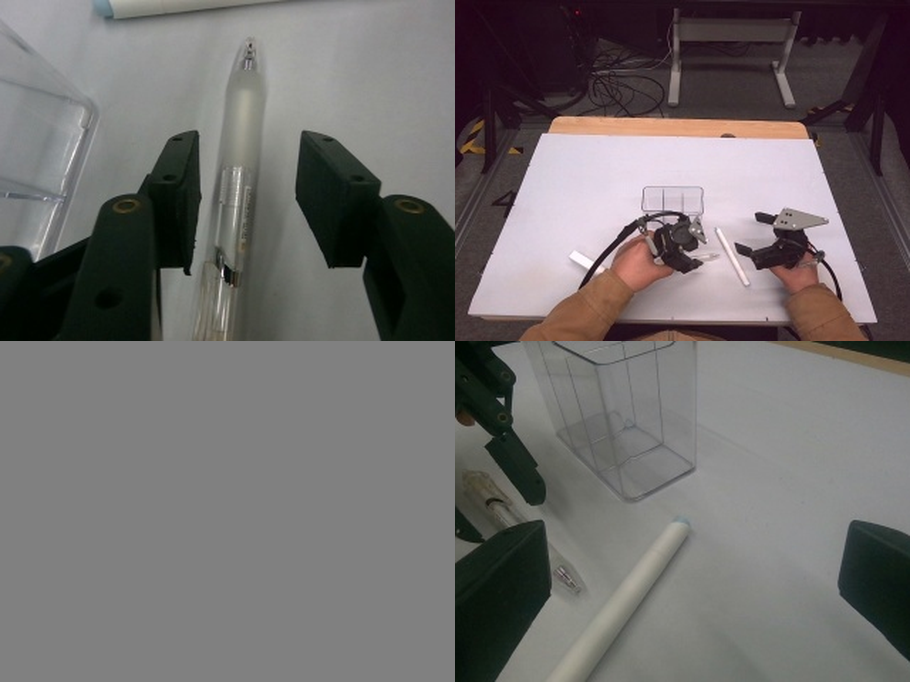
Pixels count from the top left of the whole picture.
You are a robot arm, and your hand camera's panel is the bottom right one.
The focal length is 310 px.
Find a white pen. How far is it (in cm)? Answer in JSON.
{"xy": [622, 597], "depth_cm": 13.9}
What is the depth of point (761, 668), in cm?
12.3
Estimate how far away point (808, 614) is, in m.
0.14
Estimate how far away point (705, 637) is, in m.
0.13
